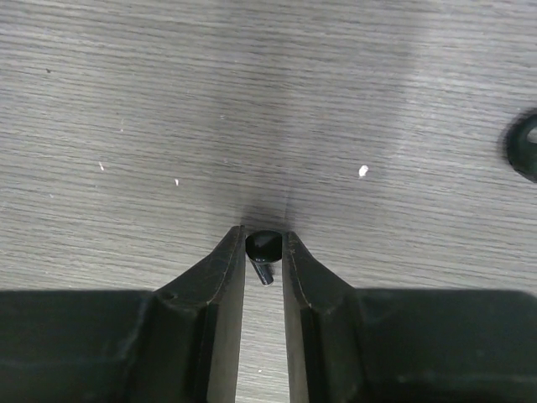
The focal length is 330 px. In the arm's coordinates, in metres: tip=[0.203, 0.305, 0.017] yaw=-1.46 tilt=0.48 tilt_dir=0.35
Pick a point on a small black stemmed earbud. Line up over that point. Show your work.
Small black stemmed earbud: pixel (263, 243)
Spot straight below the gripper: (263, 240)
Offset right in the image ≈ 0.001 m
Offset up in the image ≈ 0.000 m
Image right, in the arm's axes = (cos(yaw), sin(yaw)) = (cos(-1.46), sin(-1.46)) = (0.111, -0.994)
Image up, in the arm's axes = (-sin(yaw), cos(yaw)) = (0.994, 0.111)
Move = offset right * image right + offset up * image up = 0.001 * (0.111, -0.994) + 0.000 * (0.994, 0.111) = (0.000, -0.001) m
Goal = tip + move = (0.203, 0.305) + (0.000, -0.001) = (0.203, 0.304) m
Length of the move = sqrt(0.000^2 + (-0.001)^2) = 0.001 m
Lined up already (within 0.02 m)? 0.001 < 0.02, so yes
